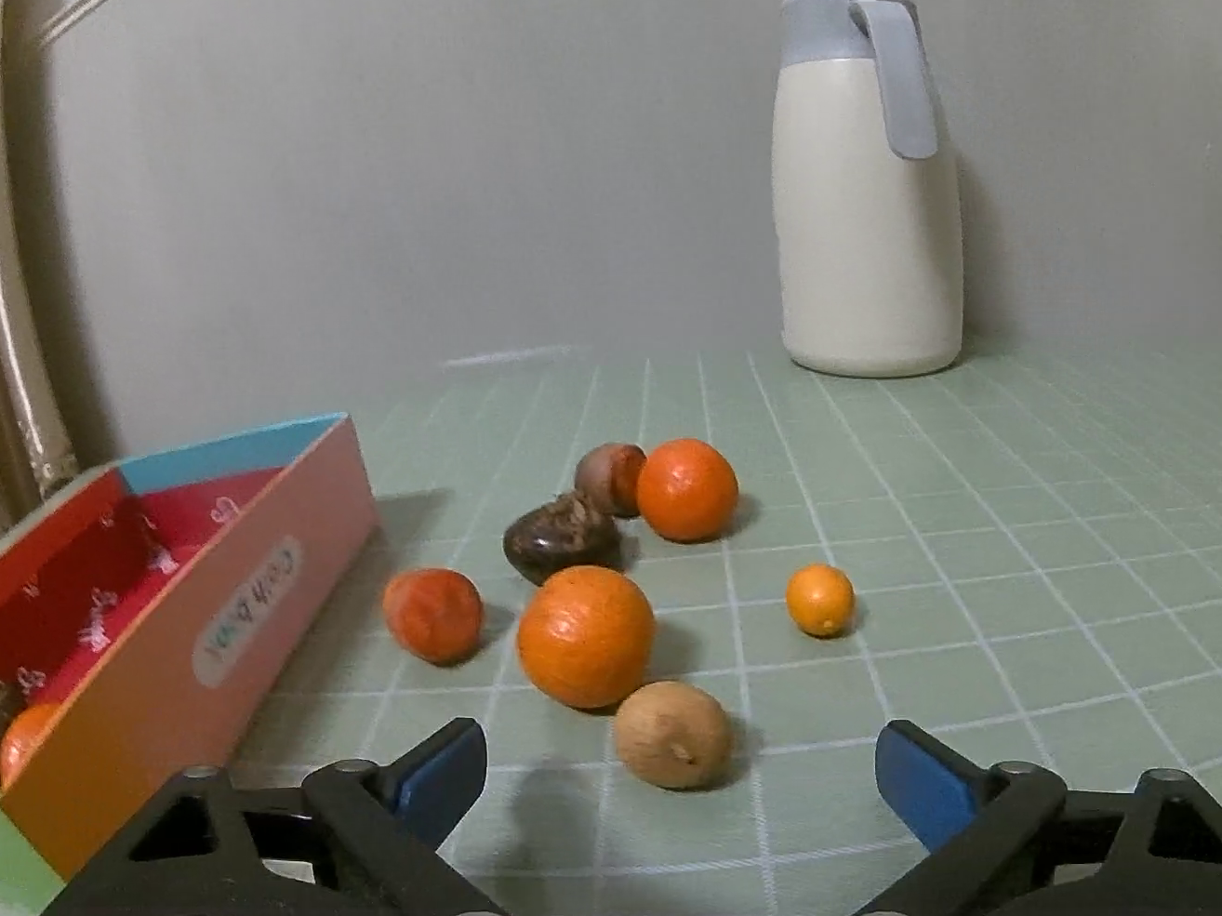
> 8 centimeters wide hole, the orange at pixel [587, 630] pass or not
yes
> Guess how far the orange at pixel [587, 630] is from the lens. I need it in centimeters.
17.5 centimeters
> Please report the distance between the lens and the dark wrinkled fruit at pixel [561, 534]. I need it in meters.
0.240 meters
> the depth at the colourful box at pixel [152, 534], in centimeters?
30.8 centimeters
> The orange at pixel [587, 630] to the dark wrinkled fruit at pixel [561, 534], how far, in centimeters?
7.2 centimeters
